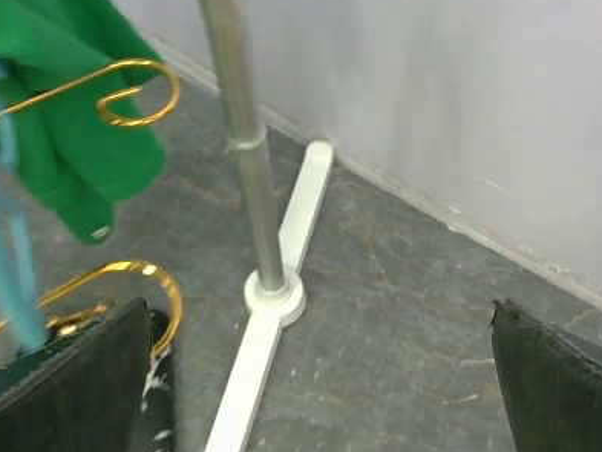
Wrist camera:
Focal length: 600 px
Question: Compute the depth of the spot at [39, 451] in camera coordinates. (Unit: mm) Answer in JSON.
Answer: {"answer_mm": 92}

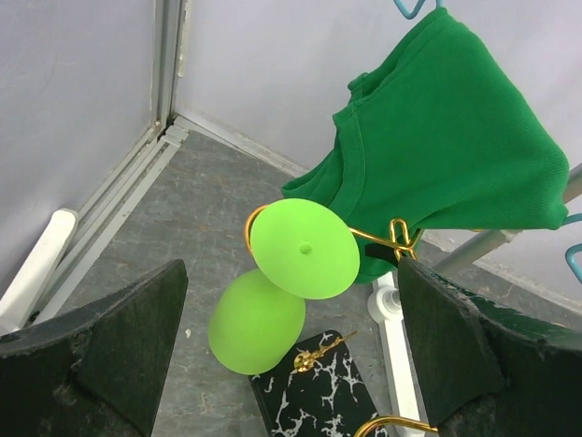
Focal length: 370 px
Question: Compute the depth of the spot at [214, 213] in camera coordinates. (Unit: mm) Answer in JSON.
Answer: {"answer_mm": 572}

